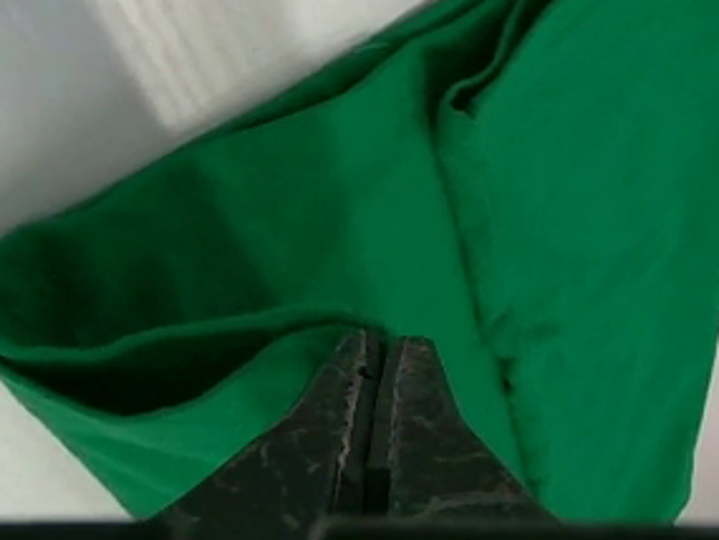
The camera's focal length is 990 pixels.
Give me the range from the camera to pixel <306, 64>. [m] Round it. Reply in plain English. -> About 0.20 meters.
Pixel <208, 114> — depth, in m? Round it. Reply in plain English. -> Roughly 0.20 meters.
need distance pixel <208, 114> to pixel <346, 54>
[m] Round it. Reply in plain English. -> About 0.03 meters, straight-line.
Depth reading at pixel <233, 223>, in m? Round it. Reply in plain English. -> 0.21 meters from the camera.
What's the depth of pixel <326, 180> in this frame, in m? Round it. Reply in plain English. -> I'd say 0.22 meters.
From the camera's point of view, which is nearer: pixel <223, 18> or pixel <467, 51>? Reply in plain English. -> It's pixel <223, 18>.
